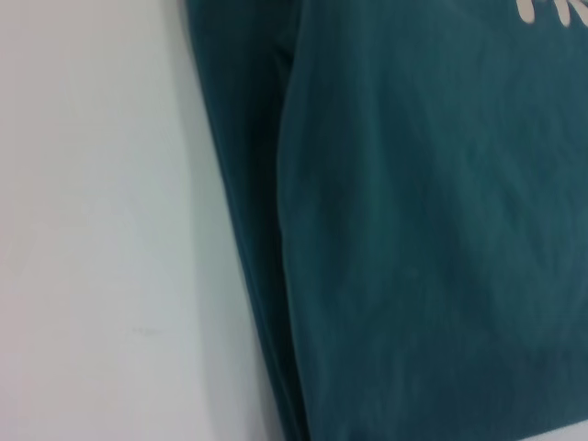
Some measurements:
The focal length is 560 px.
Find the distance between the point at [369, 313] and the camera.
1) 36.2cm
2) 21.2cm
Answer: 2
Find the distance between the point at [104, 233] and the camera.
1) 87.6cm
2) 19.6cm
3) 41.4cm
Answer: 2
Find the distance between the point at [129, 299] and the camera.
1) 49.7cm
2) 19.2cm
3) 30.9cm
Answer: 2
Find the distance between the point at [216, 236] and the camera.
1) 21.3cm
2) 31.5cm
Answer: 1
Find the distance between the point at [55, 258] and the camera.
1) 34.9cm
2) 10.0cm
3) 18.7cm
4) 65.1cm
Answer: 3
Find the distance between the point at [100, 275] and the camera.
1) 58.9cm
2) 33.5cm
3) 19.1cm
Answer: 3
